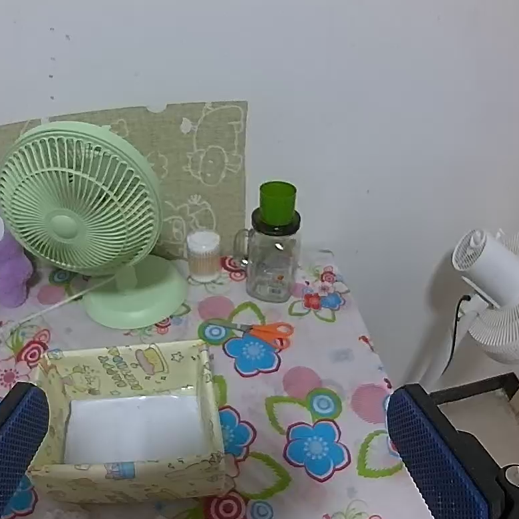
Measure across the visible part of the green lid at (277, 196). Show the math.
Physical span ~ 6.5 cm
Edges: (277, 181), (277, 226)
Span in the image = 226 - 181 = 45 px
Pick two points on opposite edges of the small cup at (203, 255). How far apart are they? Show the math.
Physical span ~ 8.9 cm
Edges: (203, 230), (203, 282)
Span in the image = 282 - 230 = 52 px
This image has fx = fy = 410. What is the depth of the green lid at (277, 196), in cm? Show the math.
Depth = focal length * physical span / span in the image = 410 * 6.5 / 45 = 59.2 cm
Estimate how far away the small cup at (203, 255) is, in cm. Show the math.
Depth = focal length * physical span / span in the image = 410 * 8.9 / 52 = 70.2 cm
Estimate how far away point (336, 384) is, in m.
0.524
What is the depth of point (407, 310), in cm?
91.9
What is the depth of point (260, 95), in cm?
59.9
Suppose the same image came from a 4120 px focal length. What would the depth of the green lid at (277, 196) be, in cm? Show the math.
Depth = focal length * physical span / span in the image = 4120 * 6.5 / 45 = 595.1 cm
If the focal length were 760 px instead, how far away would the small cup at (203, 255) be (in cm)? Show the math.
Depth = focal length * physical span / span in the image = 760 * 8.9 / 52 = 130.1 cm
